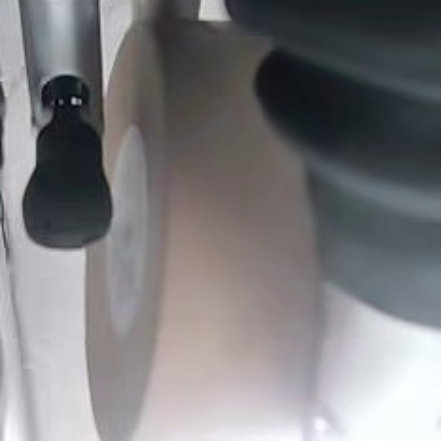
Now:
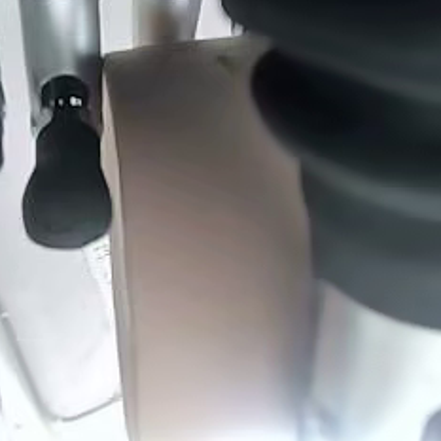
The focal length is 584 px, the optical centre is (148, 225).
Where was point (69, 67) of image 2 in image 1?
on the gripper
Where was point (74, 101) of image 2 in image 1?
on the gripper
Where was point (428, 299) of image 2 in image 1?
on the gripper
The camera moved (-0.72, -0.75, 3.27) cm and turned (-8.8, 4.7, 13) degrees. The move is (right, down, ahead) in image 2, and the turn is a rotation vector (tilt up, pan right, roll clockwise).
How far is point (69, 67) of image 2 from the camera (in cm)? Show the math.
Same point in image 1: it moves with the camera, so can't triangulate
Depth ≈ 12.9 cm
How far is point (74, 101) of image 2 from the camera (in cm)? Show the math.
Same point in image 1: it moves with the camera, so can't triangulate
Depth ≈ 13.1 cm
